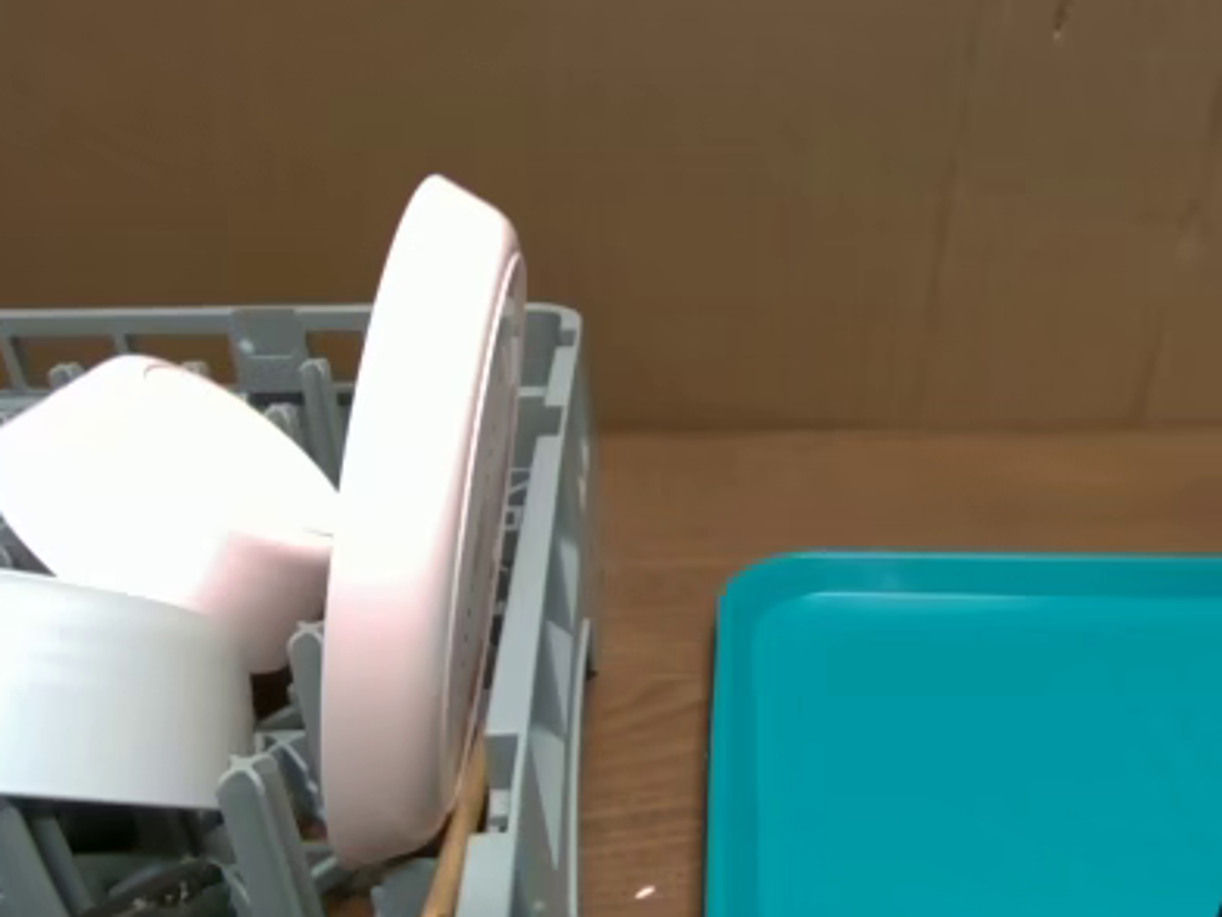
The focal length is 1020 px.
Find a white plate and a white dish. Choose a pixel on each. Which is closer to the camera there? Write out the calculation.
White plate: at (169, 500), depth ≈ 29.6 cm
White dish: at (425, 469), depth ≈ 19.0 cm
Comparison: 19.0 < 29.6
Closer to the camera: white dish
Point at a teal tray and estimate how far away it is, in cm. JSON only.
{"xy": [1042, 743], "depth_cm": 36.9}
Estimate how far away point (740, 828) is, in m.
0.322
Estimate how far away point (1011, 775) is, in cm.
35.5
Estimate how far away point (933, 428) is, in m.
0.626
